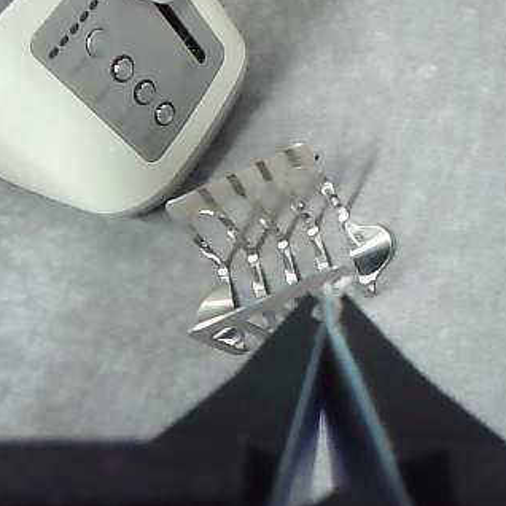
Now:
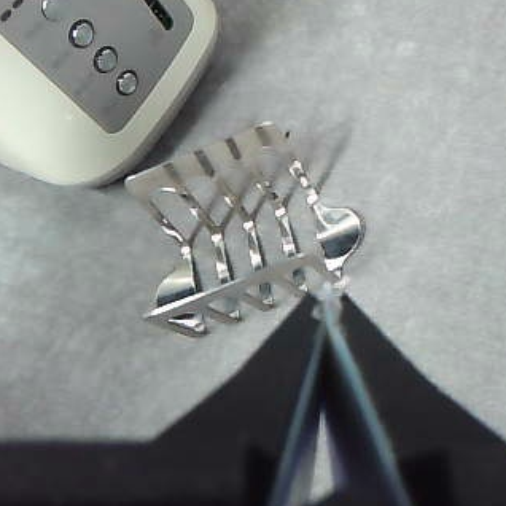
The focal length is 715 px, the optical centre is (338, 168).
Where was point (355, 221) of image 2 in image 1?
[386, 238]
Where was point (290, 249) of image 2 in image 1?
[324, 267]
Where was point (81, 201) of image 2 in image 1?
[122, 229]
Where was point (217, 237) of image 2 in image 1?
[253, 258]
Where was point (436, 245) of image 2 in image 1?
[466, 257]
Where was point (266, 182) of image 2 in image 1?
[299, 203]
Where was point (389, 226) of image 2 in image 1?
[418, 241]
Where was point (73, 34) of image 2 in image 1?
[115, 69]
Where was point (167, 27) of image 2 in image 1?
[201, 60]
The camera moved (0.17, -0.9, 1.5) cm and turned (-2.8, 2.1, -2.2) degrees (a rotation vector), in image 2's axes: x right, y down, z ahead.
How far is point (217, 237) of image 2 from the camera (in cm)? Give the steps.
Match in image 1: (253, 258)
Lens distortion: small
Corrected for the turn = (253, 258) rotated by (2.8, -2.1, 2.2) degrees = (224, 219)
Disparity in y = 219 - 237 = -18 px
Pixels from centre = 219 - 168 = 51 px
Depth = (focal length * move down - pixels from centre * move ahead) / disparity = (715 * (-0.9) - 51 * 1.5) / (-18) = (-643.5 - 76.5) / (-18) = -720 / (-18) = 40.0 cm
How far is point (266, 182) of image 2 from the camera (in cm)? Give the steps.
Match in image 1: (299, 203)
Lens distortion: small
Corrected for the turn = (299, 203) rotated by (2.8, -2.1, 2.2) degrees = (272, 166)
Disparity in y = 166 - 182 = -16 px
Pixels from centre = 166 - 168 = -2 px
Depth = (focal length * move down - pixels from centre * move ahead) / disparity = (715 * (-0.9) - (-2) * 1.5) / (-16) = (-643.5 - (-3)) / (-16) = -640.5 / (-16) = 40.0 cm
